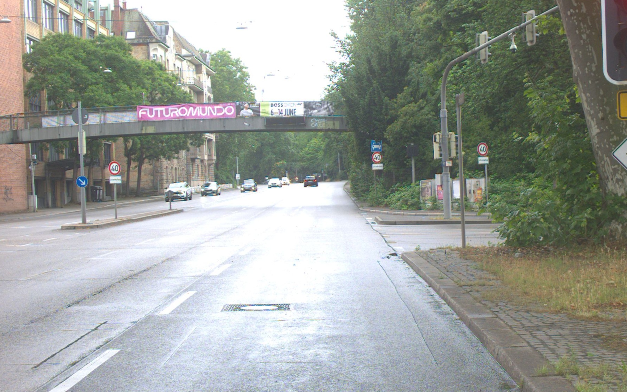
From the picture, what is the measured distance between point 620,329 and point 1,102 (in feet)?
233

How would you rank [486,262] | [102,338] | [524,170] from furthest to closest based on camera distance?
1. [524,170]
2. [486,262]
3. [102,338]

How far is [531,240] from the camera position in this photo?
22581 millimetres

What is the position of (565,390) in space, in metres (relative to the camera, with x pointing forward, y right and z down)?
(8.21, 1.71, 1.31)

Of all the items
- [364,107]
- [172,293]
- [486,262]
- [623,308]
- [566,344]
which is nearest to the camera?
[566,344]

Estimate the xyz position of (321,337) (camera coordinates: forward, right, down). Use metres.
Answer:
(11.66, 0.08, 1.36)

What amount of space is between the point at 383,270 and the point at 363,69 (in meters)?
44.7

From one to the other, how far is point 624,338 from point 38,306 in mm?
8033

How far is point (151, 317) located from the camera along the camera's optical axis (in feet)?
45.7

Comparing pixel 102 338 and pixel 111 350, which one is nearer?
pixel 111 350

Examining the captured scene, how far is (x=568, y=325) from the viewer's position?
1145cm

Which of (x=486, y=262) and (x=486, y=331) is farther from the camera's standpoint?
(x=486, y=262)

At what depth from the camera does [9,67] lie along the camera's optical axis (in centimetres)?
7924

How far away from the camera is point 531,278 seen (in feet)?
53.0

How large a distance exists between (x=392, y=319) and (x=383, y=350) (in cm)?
227

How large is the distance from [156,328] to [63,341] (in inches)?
45.9

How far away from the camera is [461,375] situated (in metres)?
9.46

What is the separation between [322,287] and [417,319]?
4.45 m

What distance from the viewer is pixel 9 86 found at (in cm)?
7908

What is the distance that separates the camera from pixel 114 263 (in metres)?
23.5

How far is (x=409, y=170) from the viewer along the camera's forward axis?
6227 cm

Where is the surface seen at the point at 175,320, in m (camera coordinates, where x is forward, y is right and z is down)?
(13.49, -1.54, 1.38)

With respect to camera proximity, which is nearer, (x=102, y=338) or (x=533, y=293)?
(x=102, y=338)
